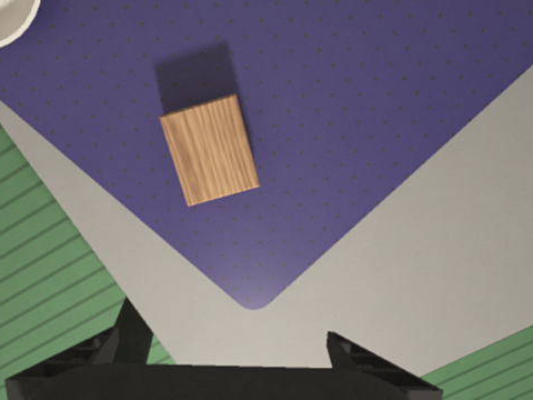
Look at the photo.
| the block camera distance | 0.257 meters |
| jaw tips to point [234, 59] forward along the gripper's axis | 0.146 meters |
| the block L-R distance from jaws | Left: 0.009 meters |
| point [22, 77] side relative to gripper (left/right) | Left |
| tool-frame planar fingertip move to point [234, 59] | Right: 0.007 meters, up: 0.116 meters |
